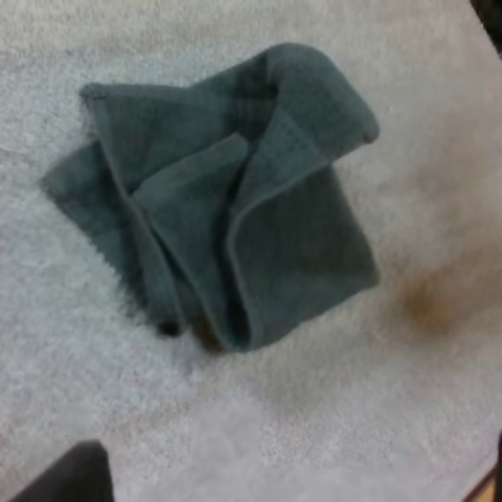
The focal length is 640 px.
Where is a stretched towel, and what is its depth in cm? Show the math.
Pixel: (204, 190)
Opposite edges: (196, 84), (250, 349)
Span in the image = √((250 − 196)² + (349 − 84)²) = 270 px
Real span ≈ 13.3 cm
Depth = focal length × real span ÷ span in the image = 640 × 13.3 ÷ 270 = 31.5 cm
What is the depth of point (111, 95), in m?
0.285
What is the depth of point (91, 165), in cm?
27.2
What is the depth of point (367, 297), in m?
0.351
